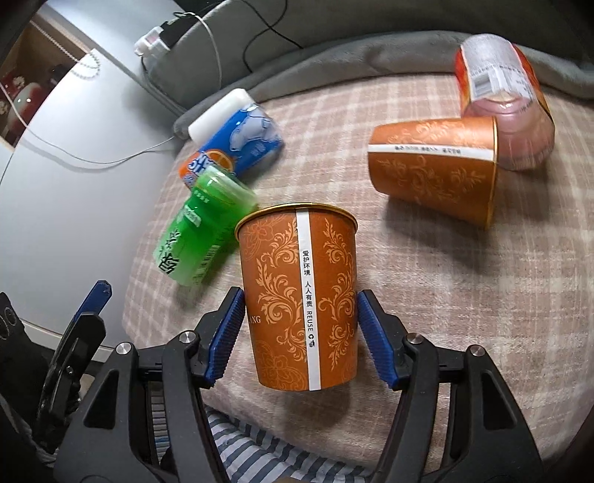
Question: What's the range from the camera to the surface at (x=211, y=207)? Give it in inches. Leave out the unit.
Answer: 7.7

Question: Taking depth into account, what's the distance between the surface at (x=279, y=137) and the surface at (x=204, y=383)? Give it in inches. Leave out the unit.
Answer: 9.9

Question: Quick check: how far is the surface at (x=211, y=207) from the surface at (x=263, y=430)? Give it in inches. Leave out the unit.
Answer: 8.0

Question: Can you see whether the surface at (x=211, y=339) or the surface at (x=279, y=137) is farther from the camera?
Answer: surface at (x=279, y=137)

Question: what depth is the surface at (x=193, y=133) at
Give it in inches. Leave out the unit.
Answer: 10.6

Question: Which one is less deep in the scene, the surface at (x=227, y=43) or the surface at (x=204, y=383)?
Answer: surface at (x=204, y=383)

Question: Camera distance of the surface at (x=263, y=430)? Give it in inches. Leave out the unit.
Answer: 5.4

Question: How far is the surface at (x=227, y=43) located from the surface at (x=193, y=133)? Give it in inches. Leave out the unit.
Answer: 7.2

